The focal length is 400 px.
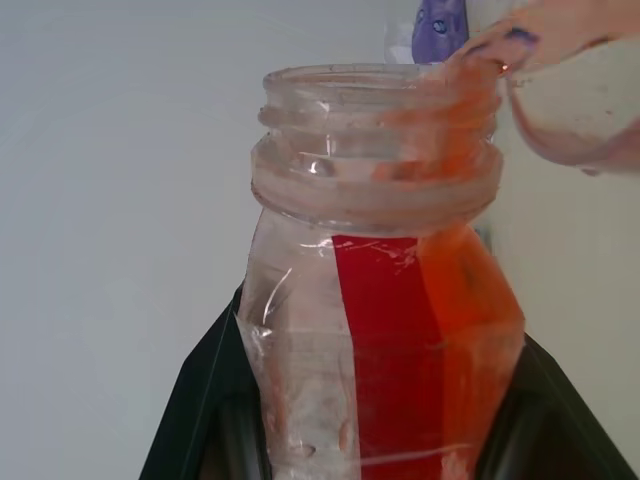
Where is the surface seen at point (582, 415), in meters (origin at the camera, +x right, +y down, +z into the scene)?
(0.043, 0.028, 0.064)

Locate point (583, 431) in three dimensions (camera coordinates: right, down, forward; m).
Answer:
(0.041, 0.030, 0.061)

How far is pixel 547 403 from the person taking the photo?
64mm

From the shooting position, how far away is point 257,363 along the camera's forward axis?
6.5cm

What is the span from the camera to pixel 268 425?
0.216ft

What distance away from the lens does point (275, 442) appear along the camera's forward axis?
0.07m

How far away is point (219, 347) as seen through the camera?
0.07 m

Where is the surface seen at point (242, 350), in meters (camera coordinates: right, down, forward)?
(-0.013, 0.019, 0.068)

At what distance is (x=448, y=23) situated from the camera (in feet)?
1.73

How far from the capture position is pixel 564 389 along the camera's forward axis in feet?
0.22

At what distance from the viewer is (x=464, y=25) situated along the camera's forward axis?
20.82 inches

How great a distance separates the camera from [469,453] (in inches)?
2.62
